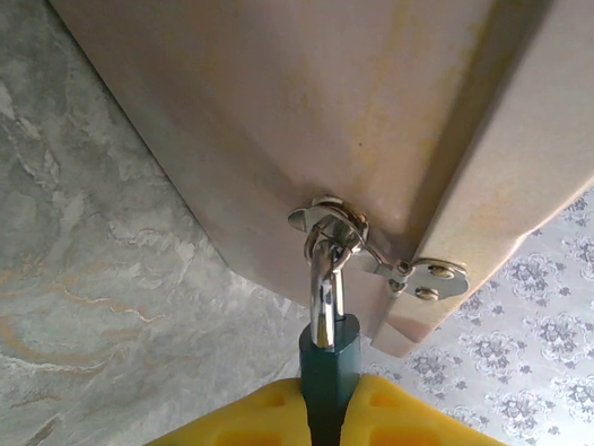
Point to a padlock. (330, 366)
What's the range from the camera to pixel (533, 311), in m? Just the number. 0.571
